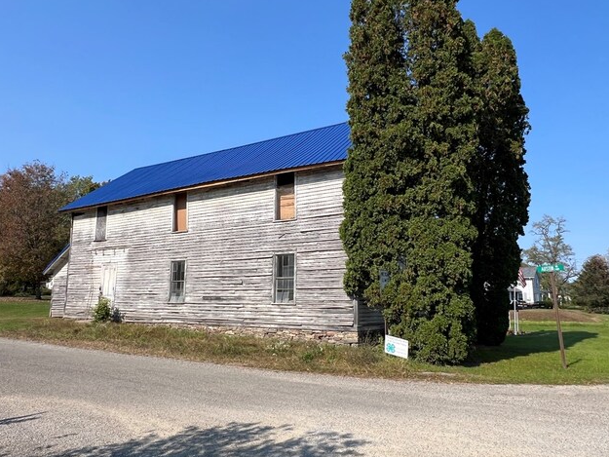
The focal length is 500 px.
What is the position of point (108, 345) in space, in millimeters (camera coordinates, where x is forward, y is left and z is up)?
(15917, 6195, -3700)

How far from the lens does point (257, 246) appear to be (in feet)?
62.5

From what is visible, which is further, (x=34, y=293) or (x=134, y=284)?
(x=34, y=293)

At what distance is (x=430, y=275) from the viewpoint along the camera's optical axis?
13.0 meters

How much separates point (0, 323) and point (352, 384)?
21.4 meters

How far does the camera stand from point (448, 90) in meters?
13.5

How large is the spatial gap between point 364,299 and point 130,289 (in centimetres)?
1311

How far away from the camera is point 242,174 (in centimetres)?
1935

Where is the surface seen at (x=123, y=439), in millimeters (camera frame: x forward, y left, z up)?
(5841, 2104, -2455)

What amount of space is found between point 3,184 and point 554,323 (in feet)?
160

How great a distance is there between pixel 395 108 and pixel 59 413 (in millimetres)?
10873

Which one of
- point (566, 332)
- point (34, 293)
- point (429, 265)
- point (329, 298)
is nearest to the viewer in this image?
point (429, 265)

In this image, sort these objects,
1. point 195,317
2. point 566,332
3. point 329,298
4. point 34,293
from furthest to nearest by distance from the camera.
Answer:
1. point 34,293
2. point 566,332
3. point 195,317
4. point 329,298

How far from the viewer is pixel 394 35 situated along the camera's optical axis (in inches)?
568

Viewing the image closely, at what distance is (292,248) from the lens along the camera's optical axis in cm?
1803

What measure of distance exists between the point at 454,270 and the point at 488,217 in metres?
5.42

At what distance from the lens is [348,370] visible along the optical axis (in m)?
11.8

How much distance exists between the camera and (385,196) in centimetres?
1385

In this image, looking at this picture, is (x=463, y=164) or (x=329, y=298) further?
(x=329, y=298)

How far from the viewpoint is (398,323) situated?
45.0 ft

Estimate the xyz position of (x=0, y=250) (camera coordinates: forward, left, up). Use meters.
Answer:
(42.75, 25.81, -1.90)

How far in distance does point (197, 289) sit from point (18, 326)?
8654 millimetres

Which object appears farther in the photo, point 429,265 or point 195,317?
point 195,317
